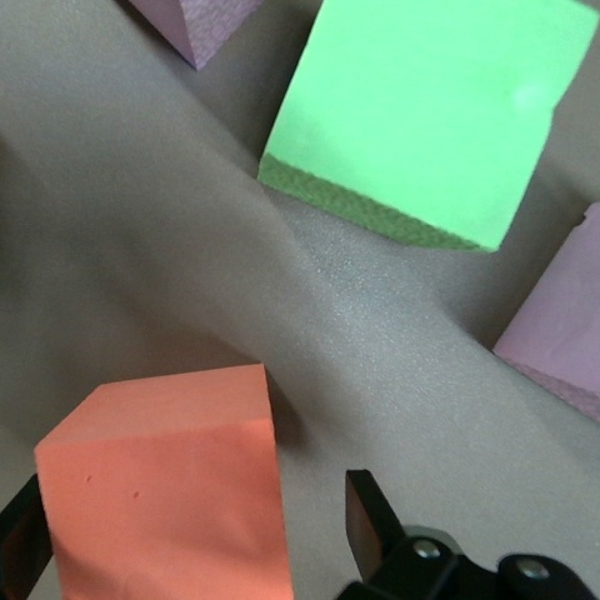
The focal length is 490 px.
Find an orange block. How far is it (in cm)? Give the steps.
Pixel: (160, 484)
Opposite edges: (45, 509), (279, 481)
Size in the image = √((279 − 45)² + (509 − 481)²) = 236 px
True size ≈ 5.8 cm
Distance = focal length × true size / size in the image = 490 × 5.8 / 236 = 12.0 cm
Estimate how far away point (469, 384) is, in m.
0.176
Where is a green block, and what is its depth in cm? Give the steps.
Pixel: (413, 128)
Opposite edges: (306, 48), (544, 143)
Size in the image = √((544 − 306)² + (143 − 48)²) = 256 px
True size ≈ 5.7 cm
Distance = focal length × true size / size in the image = 490 × 5.7 / 256 = 10.9 cm
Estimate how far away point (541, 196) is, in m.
0.169
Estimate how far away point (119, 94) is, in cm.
16.7
